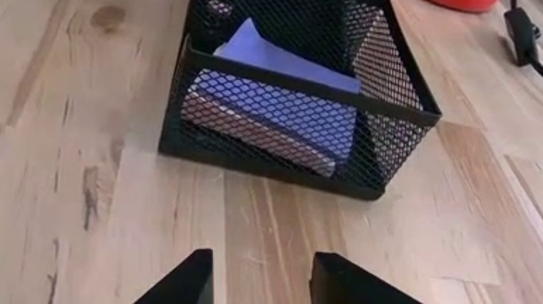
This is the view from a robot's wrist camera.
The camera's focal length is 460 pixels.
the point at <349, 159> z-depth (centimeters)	20.6
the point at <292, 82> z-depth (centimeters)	17.4
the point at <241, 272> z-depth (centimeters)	16.5
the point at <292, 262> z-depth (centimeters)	17.7
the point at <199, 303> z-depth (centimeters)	7.5
